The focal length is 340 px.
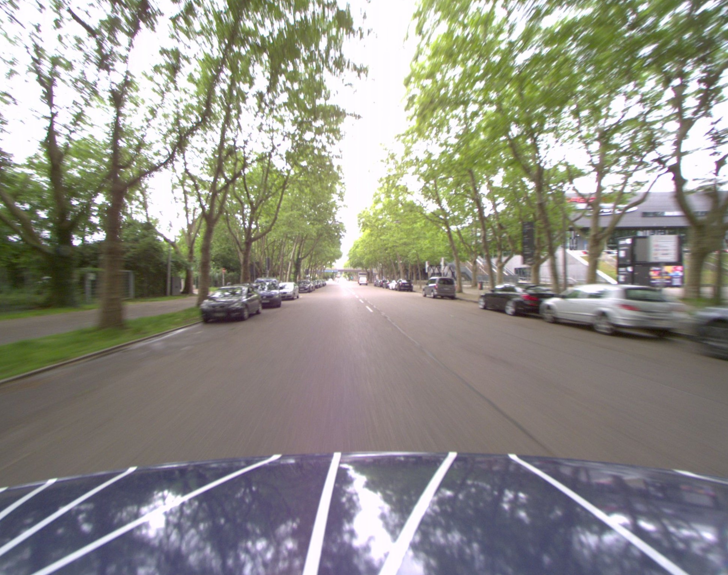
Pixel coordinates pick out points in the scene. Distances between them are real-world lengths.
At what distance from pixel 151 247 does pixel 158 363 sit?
22.7 m

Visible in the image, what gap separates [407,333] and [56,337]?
33.9 feet

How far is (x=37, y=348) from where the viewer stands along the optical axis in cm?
804

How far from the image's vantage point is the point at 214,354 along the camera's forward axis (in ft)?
25.7

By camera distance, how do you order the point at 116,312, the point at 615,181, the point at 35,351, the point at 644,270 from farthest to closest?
the point at 644,270 → the point at 615,181 → the point at 116,312 → the point at 35,351

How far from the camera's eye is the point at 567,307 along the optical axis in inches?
461

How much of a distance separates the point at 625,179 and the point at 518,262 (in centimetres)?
4168

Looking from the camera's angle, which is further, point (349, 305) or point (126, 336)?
point (349, 305)

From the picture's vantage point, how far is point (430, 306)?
19.5 meters

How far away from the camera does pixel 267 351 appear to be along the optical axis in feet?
26.3

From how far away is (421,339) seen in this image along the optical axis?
9000 mm

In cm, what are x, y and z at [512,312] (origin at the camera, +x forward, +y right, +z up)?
(1517, 625, -107)

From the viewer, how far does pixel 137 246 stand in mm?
24430

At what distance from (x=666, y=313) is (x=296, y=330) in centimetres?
1014

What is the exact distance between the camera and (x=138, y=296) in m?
24.5

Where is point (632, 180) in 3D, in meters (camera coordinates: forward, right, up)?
(27.66, 20.31, 8.22)

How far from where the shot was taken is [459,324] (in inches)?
469

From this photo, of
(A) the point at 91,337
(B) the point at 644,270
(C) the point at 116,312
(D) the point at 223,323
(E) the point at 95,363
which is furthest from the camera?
(B) the point at 644,270

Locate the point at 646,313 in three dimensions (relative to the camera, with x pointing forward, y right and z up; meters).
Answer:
(9.41, 7.21, -0.67)

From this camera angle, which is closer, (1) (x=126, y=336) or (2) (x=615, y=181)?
(1) (x=126, y=336)

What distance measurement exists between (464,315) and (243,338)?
8.93 m

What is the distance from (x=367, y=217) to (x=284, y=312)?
139ft

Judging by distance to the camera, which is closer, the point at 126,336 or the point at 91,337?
the point at 91,337
